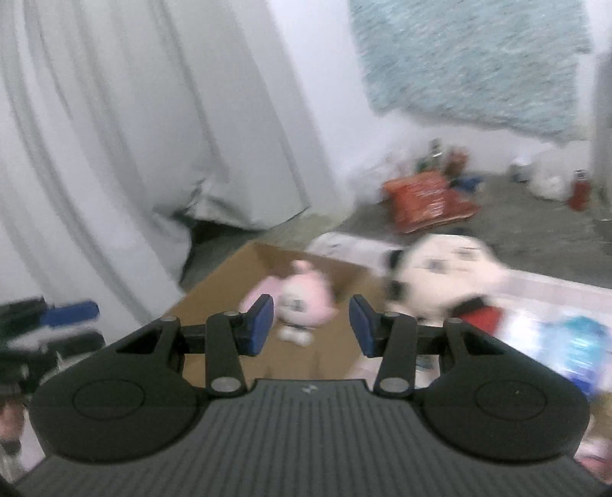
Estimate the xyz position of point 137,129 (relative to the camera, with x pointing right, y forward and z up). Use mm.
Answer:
(-944, 1275, 564)

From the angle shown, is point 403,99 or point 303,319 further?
point 403,99

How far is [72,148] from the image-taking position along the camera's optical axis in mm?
881

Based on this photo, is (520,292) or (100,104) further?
(100,104)

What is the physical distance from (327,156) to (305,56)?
57.9 cm

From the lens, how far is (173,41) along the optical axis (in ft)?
4.104

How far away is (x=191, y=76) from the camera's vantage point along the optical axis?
135.8 cm

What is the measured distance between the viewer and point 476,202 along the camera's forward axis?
4.392ft

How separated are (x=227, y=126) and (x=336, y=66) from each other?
72.9cm

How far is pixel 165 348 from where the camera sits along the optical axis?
6.8 cm

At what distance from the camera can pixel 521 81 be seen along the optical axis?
1.013 meters

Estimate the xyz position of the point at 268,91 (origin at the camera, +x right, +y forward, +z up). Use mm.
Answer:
(-237, 1462, 802)

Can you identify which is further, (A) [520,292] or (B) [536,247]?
(B) [536,247]

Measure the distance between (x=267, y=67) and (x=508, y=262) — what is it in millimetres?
1495

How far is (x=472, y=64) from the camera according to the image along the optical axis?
1.141m

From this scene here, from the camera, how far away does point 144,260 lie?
3.925 ft

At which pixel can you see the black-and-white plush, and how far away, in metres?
(444, 275), 0.342 metres

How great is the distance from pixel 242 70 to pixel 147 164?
772 mm

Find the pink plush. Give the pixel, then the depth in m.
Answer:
[302, 302], 0.438 m
